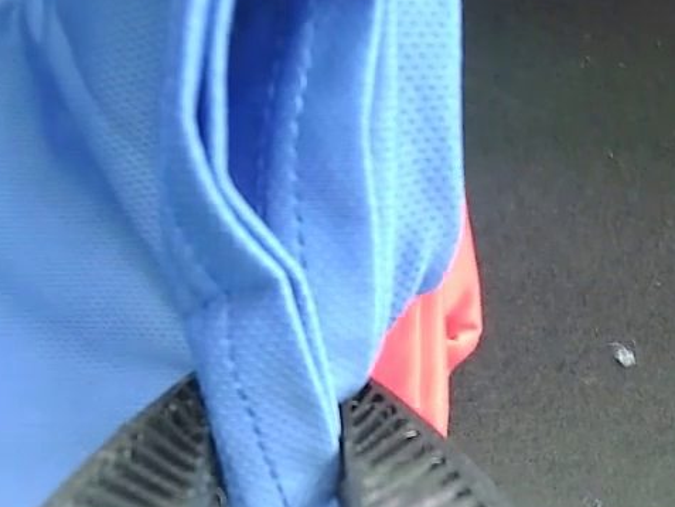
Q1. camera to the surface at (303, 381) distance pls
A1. Approximately 0.106m.

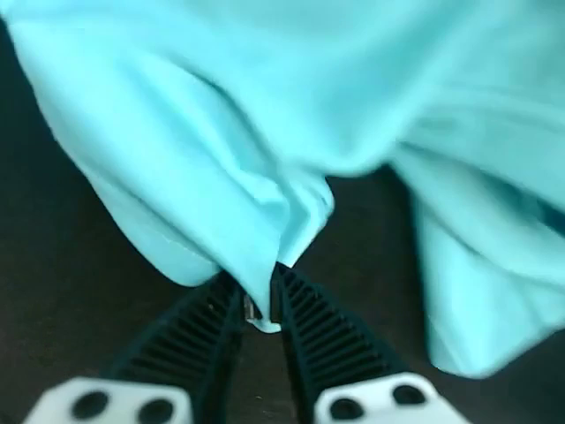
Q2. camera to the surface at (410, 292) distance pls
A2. Approximately 0.206m.

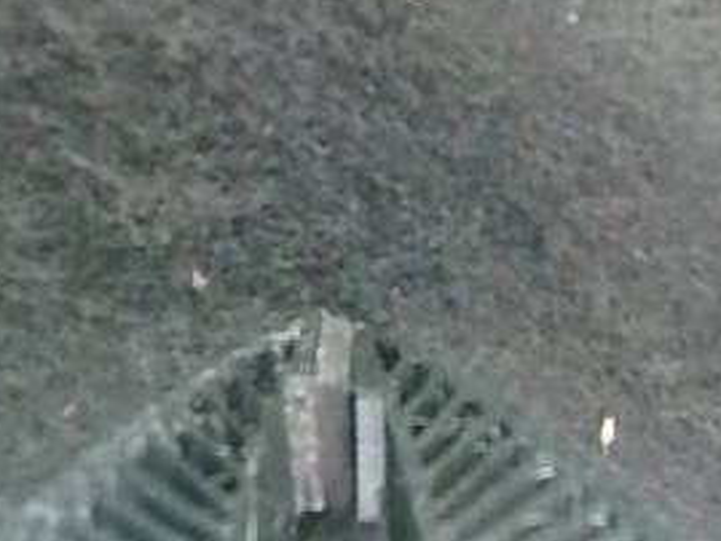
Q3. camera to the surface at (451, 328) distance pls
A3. Approximately 0.136m.

